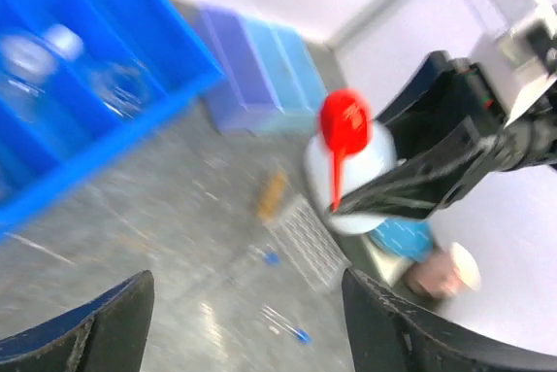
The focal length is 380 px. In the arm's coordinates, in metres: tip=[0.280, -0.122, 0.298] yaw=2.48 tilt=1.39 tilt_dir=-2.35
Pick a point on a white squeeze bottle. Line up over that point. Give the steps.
White squeeze bottle: at (350, 152)
Going straight down, the gripper lands at: (78, 365)
Offset right in the picture ≈ 0.090 m
Offset up in the picture ≈ 0.112 m
Picture right, in the arm's axes = (cos(yaw), sin(yaw)) = (cos(2.48), sin(2.48)) = (-0.789, 0.614)
Picture up, in the arm's axes = (-sin(yaw), cos(yaw)) = (-0.614, -0.789)
Move = offset right · picture right + offset up · picture up = 0.090 · (-0.789, 0.614) + 0.112 · (-0.614, -0.789) = (-0.140, -0.033) m
Target = tip + move = (0.280, -0.122) + (-0.140, -0.033) = (0.140, -0.155) m
Distance to move = √((-0.140)² + (-0.033)²) = 0.144 m
Lined up before the move (within 0.02 m)? 0.144 ≥ 0.02, so no
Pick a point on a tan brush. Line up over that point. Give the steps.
Tan brush: at (271, 195)
Going straight down, the gripper lands at: (78, 365)
Offset right in the picture ≈ 0.224 m
Offset up in the picture ≈ 0.263 m
Picture right, in the arm's axes = (cos(yaw), sin(yaw)) = (cos(2.48), sin(2.48)) = (-0.789, 0.614)
Picture up, in the arm's axes = (-sin(yaw), cos(yaw)) = (-0.614, -0.789)
Move = offset right · picture right + offset up · picture up = 0.224 · (-0.789, 0.614) + 0.263 · (-0.614, -0.789) = (-0.338, -0.070) m
Target = tip + move = (0.280, -0.122) + (-0.338, -0.070) = (-0.058, -0.192) m
Distance to move = √((-0.338)² + (-0.070)²) = 0.345 m
Lined up before the move (within 0.02 m)? 0.345 ≥ 0.02, so no
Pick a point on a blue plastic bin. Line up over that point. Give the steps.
Blue plastic bin: at (47, 154)
Going straight down, the gripper lands at: (78, 365)
Offset right in the picture ≈ -0.076 m
Offset up in the picture ≈ 0.170 m
Picture right, in the arm's axes = (cos(yaw), sin(yaw)) = (cos(2.48), sin(2.48)) = (-0.789, 0.614)
Picture up, in the arm's axes = (-sin(yaw), cos(yaw)) = (-0.614, -0.789)
Move = offset right · picture right + offset up · picture up = -0.076 · (-0.789, 0.614) + 0.170 · (-0.614, -0.789) = (-0.044, -0.181) m
Target = tip + move = (0.280, -0.122) + (-0.044, -0.181) = (0.236, -0.303) m
Distance to move = √((-0.044)² + (-0.181)²) = 0.186 m
Lined up before the move (within 0.02 m)? 0.186 ≥ 0.02, so no
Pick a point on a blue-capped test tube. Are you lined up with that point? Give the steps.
Blue-capped test tube: at (271, 315)
Going straight down, the gripper lands at: (78, 365)
Offset right in the picture ≈ 0.240 m
Offset up in the picture ≈ 0.088 m
Picture right, in the arm's axes = (cos(yaw), sin(yaw)) = (cos(2.48), sin(2.48)) = (-0.789, 0.614)
Picture up, in the arm's axes = (-sin(yaw), cos(yaw)) = (-0.614, -0.789)
Move = offset right · picture right + offset up · picture up = 0.240 · (-0.789, 0.614) + 0.088 · (-0.614, -0.789) = (-0.243, 0.078) m
Target = tip + move = (0.280, -0.122) + (-0.243, 0.078) = (0.037, -0.044) m
Distance to move = √((-0.243)² + 0.078²) = 0.255 m
Lined up (within 0.02 m)? 0.255 ≥ 0.02, so no
